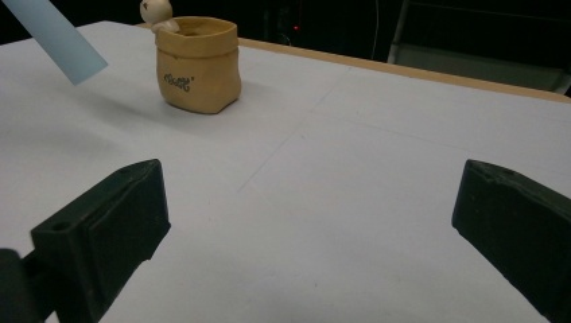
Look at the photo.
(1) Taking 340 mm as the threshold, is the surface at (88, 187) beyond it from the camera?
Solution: no
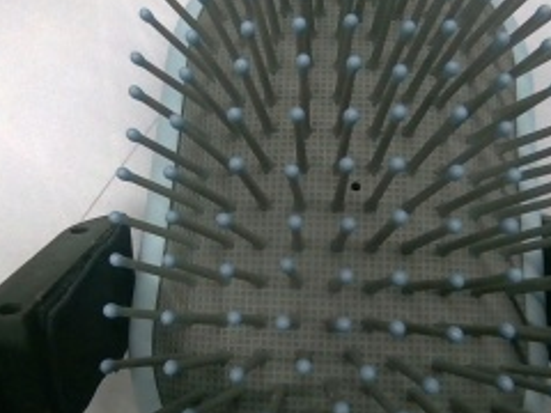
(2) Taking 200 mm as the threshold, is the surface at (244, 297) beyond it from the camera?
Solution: no
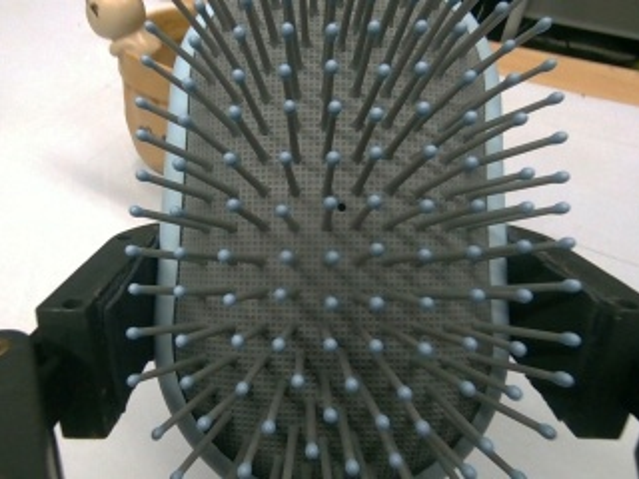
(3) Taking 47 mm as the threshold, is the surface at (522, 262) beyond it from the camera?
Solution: yes
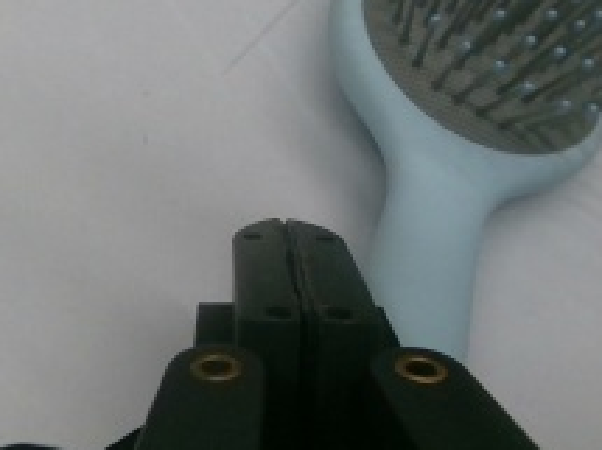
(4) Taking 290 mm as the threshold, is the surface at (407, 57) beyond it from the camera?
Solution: no
